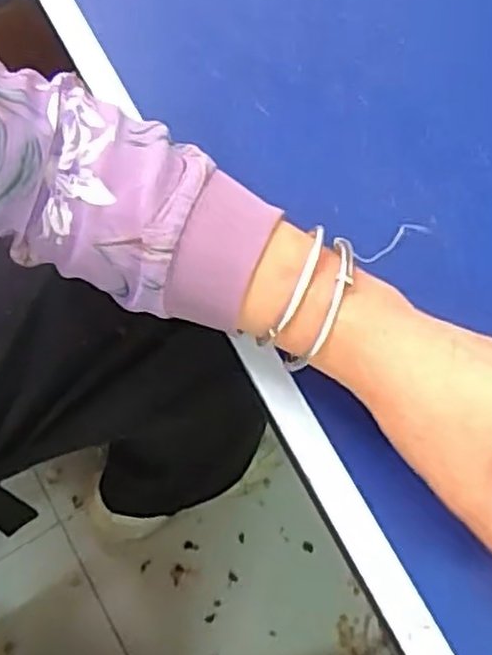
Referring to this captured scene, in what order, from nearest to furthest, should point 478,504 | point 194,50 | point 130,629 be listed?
point 478,504, point 194,50, point 130,629

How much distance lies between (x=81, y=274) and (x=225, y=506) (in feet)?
1.871

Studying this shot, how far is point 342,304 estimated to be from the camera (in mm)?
337

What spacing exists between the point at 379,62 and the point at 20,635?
721 millimetres

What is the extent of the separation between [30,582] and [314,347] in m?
0.647

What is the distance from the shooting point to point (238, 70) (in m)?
0.440

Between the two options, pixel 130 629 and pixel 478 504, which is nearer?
pixel 478 504

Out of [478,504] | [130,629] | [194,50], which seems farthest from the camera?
[130,629]

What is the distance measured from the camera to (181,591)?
86.7 centimetres

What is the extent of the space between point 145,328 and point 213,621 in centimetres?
49.3

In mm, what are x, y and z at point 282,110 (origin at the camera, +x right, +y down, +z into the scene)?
(22, -135, 437)

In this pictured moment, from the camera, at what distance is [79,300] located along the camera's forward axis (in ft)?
1.596

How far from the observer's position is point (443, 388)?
325 millimetres

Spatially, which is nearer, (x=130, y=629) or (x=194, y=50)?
(x=194, y=50)

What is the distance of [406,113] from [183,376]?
0.775ft

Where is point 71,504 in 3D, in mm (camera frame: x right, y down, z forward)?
(-208, 205, 877)

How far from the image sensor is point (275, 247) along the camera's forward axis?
1.141 feet

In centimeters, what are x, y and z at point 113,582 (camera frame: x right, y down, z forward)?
(-15.4, 28.7, 86.5)

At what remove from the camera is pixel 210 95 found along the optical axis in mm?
437

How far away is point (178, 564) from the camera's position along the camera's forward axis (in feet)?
2.861

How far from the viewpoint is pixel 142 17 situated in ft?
1.457

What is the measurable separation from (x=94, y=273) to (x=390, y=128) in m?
0.209

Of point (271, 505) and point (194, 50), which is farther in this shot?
point (271, 505)
